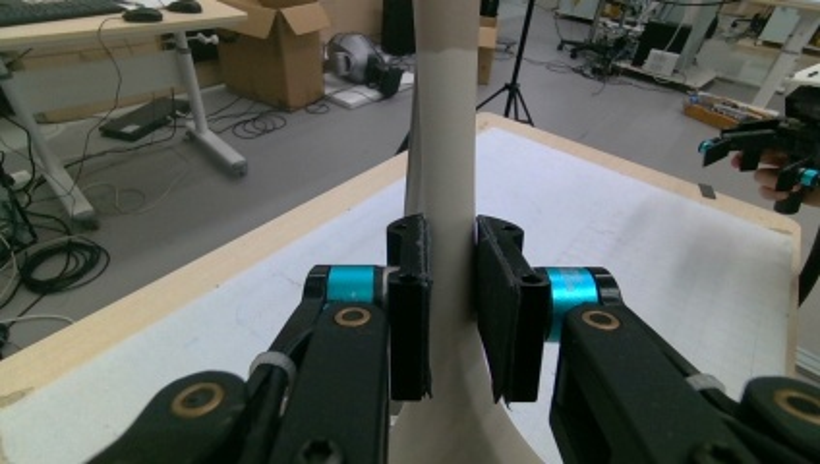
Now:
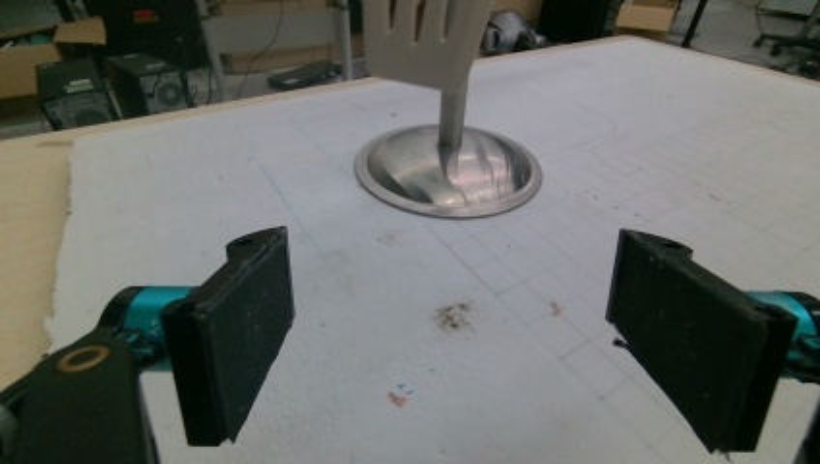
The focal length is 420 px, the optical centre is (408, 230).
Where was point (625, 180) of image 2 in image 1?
hidden
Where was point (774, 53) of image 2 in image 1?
[572, 56]
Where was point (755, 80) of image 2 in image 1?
[589, 174]
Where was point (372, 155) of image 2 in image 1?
hidden
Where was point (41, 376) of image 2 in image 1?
on the gripper
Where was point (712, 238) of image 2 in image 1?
hidden
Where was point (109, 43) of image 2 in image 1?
out of view
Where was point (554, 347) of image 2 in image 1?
out of view
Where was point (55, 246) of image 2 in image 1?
out of view
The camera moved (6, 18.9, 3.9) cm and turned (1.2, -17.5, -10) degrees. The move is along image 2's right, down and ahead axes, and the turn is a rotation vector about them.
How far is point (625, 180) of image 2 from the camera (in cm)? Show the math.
Match in image 1: hidden, so can't triangulate
Estimated depth ≈ 32.9 cm
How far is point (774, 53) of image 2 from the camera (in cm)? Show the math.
Match in image 1: (572, 56)
Lens distortion: small
Without the rotation = (572, 56) rotated by (-1.2, 17.5, 10) degrees = (779, 81)
Parallax in y = 81 − 53 = 28 px
Pixels from centre = 81 − 230 = -149 px
Depth = (focal length × move down − pixels from centre × move ahead) / parallax = (420 × 18.9 − (-149) × 3.9) / 28 = (7938 − (-581.1)) / 28 = 8519.1 / 28 = 304.3 cm
